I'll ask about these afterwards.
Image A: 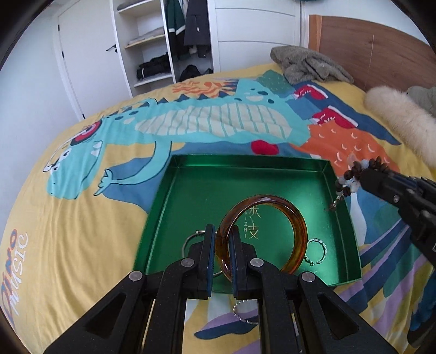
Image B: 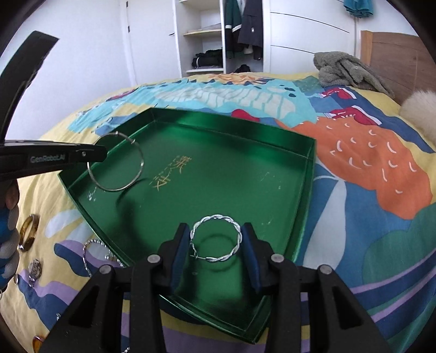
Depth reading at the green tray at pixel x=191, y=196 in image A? about 27.9 centimeters
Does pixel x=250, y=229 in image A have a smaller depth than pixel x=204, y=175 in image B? nope
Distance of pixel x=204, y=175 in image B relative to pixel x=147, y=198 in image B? about 7.0 centimeters
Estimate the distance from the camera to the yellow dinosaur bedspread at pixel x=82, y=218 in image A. about 25.4 centimeters
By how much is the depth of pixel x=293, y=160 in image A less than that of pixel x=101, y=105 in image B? 29.4 centimeters
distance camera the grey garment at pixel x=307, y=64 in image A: about 45.6 centimeters
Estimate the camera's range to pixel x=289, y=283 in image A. about 6.5 centimeters
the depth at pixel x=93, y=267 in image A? about 19.4 centimeters
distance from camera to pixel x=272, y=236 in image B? about 13.2 centimeters
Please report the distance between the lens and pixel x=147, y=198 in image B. about 17.0 centimeters
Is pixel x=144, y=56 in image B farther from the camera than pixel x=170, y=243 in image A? yep
